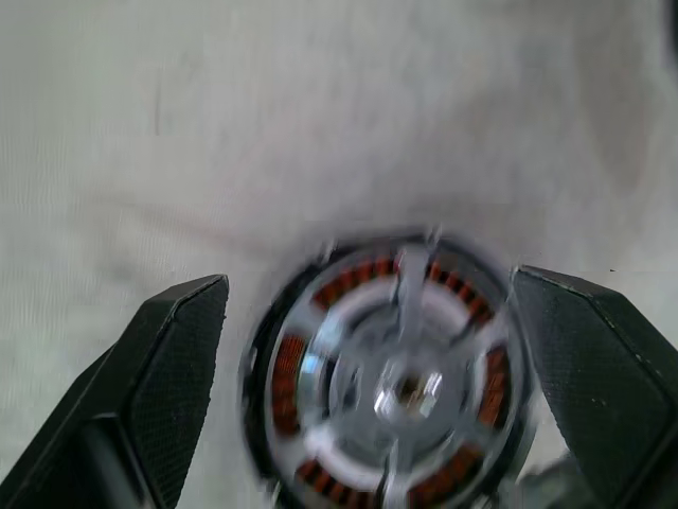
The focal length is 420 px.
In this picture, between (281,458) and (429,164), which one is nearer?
(281,458)

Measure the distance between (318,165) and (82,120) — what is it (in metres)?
0.075

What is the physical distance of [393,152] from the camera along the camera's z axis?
6.07 inches

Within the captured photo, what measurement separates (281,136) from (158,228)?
0.051m

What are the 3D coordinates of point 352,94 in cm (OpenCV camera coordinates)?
(0.7, -5.8, 15.1)

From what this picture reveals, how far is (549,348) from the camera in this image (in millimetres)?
86

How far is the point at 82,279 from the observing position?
0.125 m

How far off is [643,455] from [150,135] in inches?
5.61

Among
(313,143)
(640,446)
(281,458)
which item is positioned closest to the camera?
(640,446)

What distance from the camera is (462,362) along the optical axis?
12.5 cm

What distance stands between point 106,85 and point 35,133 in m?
0.025

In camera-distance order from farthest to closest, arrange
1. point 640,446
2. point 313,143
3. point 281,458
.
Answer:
1. point 313,143
2. point 281,458
3. point 640,446

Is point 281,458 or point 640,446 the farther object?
point 281,458

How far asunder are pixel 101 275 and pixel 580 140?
19.6cm

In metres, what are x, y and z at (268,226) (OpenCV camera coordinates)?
(-0.022, -0.009, 0.140)

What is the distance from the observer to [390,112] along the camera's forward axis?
6.10 inches

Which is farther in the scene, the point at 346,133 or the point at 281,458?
the point at 346,133

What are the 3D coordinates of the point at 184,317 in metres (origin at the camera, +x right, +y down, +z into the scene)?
(-0.027, 0.011, 0.076)

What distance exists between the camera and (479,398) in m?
0.124

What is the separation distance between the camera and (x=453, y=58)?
0.164 meters

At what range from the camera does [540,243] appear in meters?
0.171

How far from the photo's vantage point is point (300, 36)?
0.147 meters

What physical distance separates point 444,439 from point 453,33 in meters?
0.149
